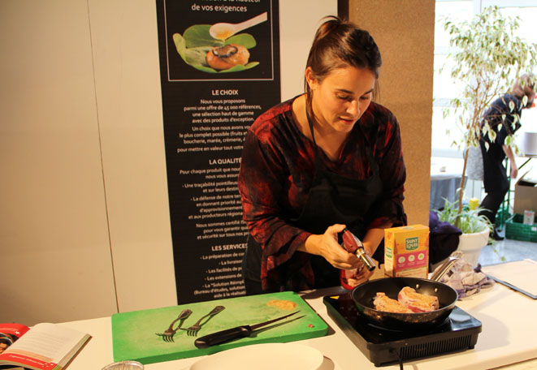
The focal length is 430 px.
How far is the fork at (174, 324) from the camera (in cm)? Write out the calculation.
Edge pixels: (161, 338), (192, 311)
True size across the view ≈ 11.5 cm
Size in the image = sqrt((192 - 161)^2 + (338 - 311)^2) = 41 px
Distance = focal length * true size / size in the image = 430 * 11.5 / 41 = 120.6 cm
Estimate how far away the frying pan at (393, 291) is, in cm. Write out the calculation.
Edge pixels: (352, 300), (458, 296)
True size across the view ≈ 28.6 cm
Size in the image = sqrt((458 - 352)^2 + (300 - 296)^2) = 106 px
Distance = focal length * true size / size in the image = 430 * 28.6 / 106 = 116.0 cm
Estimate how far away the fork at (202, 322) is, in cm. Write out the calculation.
Edge pixels: (187, 334), (224, 307)
True size across the view ≈ 13.4 cm
Size in the image = sqrt((224 - 187)^2 + (334 - 307)^2) = 46 px
Distance = focal length * true size / size in the image = 430 * 13.4 / 46 = 125.3 cm
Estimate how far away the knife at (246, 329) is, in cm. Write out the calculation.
Edge pixels: (194, 340), (297, 313)
True size across the view ≈ 28.4 cm
Size in the image = sqrt((297 - 194)^2 + (340 - 313)^2) = 106 px
Distance = focal length * true size / size in the image = 430 * 28.4 / 106 = 115.2 cm
